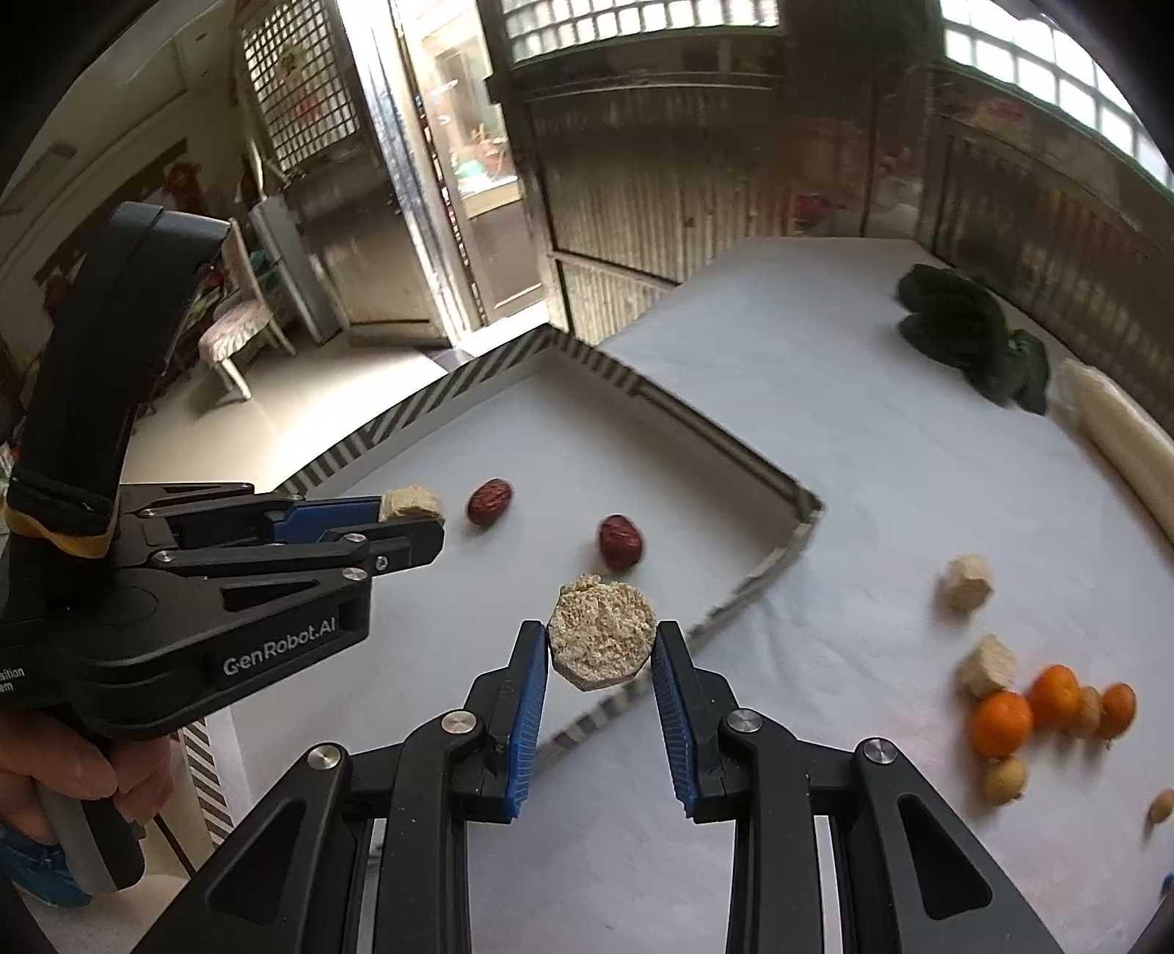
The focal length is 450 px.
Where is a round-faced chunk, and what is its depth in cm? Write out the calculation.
Location: (602, 640)
Edges: (581, 690), (618, 581)
Size in the image = √((618 - 581)² + (690 - 581)²) = 115 px
True size ≈ 3.1 cm
Distance from the camera = focal length · true size / size in the image = 450 · 3.1 / 115 = 12.1 cm
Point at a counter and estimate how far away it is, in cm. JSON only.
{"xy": [844, 455], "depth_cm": 23.7}
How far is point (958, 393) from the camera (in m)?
0.25
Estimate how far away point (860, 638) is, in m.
0.18
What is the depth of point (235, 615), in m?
0.07
